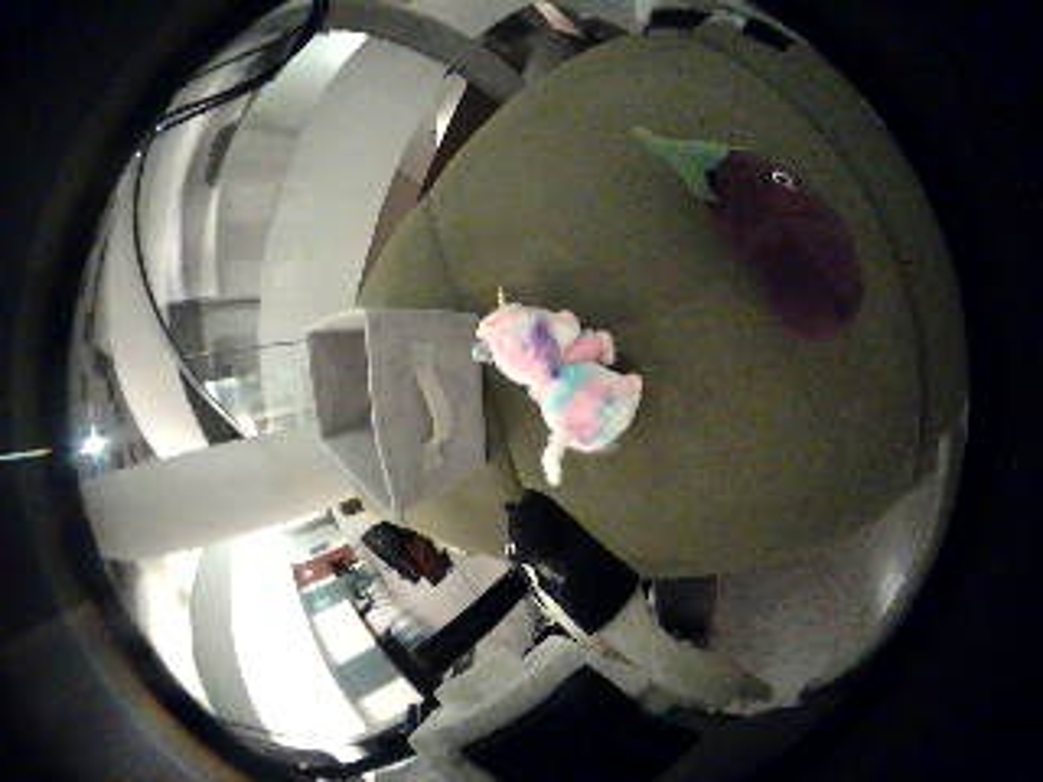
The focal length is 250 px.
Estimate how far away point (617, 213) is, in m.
0.206
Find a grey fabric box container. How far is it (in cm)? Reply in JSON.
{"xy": [396, 376], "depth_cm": 23.9}
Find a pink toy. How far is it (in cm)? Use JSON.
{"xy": [588, 402], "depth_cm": 16.6}
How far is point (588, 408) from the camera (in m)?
0.165
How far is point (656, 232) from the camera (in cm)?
18.8
